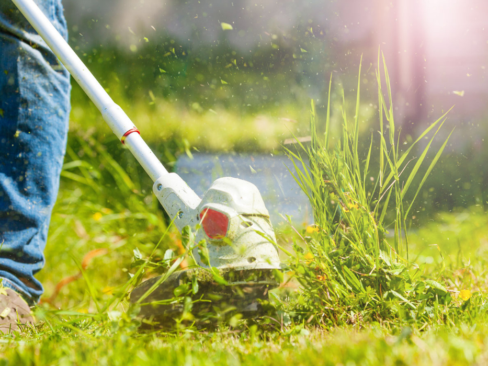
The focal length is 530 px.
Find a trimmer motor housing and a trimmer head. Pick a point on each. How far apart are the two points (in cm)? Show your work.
Trimmer motor housing: pixel (223, 221), depth ≈ 86.8 cm
Trimmer head: pixel (222, 252), depth ≈ 86.9 cm
Difference in the image plane ≈ 5.0 cm
Depth difference = 86.9 − 86.8 = 0.1 cm
Distance = √(difference in the image plane² + depth difference²) = √(5.0² + 0.1²) = 5.0 cm
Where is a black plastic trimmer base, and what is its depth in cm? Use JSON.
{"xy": [204, 296], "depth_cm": 84.2}
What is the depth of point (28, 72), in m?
1.139
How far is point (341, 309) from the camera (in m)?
0.879
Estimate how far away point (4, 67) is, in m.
1.135
